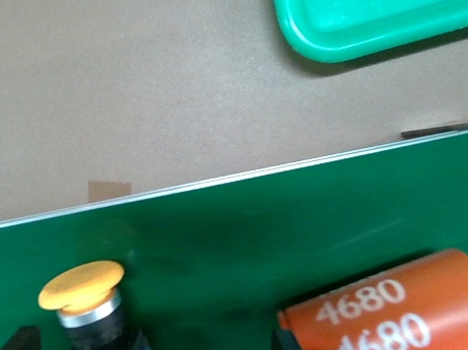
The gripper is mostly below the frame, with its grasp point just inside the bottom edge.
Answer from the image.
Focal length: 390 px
1. From the jaws, how far left or right is the green tray near <346, 4>?
[a] left: 0.108 m
[b] right: 0.108 m
b
2. find the forward offset of the green tray near <346, 4> from the fingertips along the gripper's axis
[a] 0.056 m
[b] 0.088 m
[c] 0.036 m
[d] 0.136 m
b
